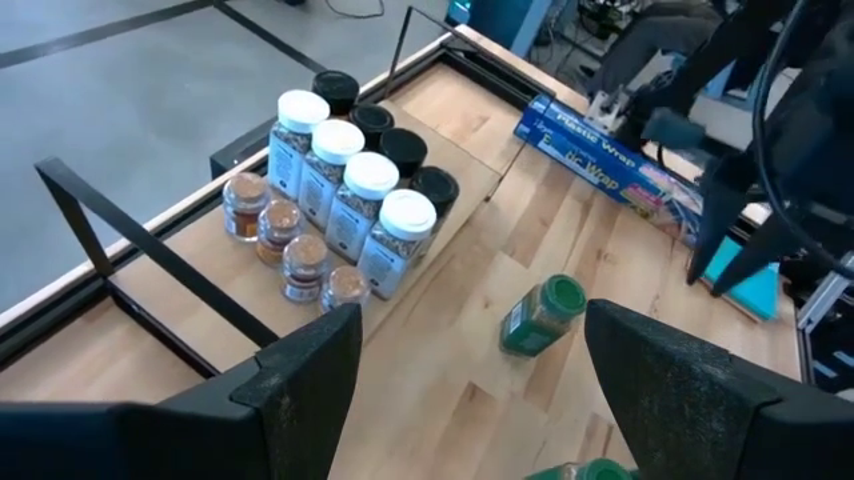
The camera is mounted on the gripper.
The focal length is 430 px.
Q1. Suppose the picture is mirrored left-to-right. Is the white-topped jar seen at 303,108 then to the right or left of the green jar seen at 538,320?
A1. Right

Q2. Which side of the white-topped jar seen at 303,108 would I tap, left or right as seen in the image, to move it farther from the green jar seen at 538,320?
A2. Right

